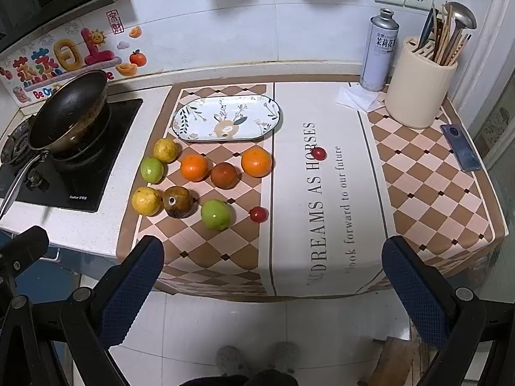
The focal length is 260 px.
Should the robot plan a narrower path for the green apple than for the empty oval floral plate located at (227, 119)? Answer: Yes.
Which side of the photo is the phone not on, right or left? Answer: Left.
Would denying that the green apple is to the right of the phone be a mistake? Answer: No.
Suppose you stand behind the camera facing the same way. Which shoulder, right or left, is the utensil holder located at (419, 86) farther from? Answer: Left.
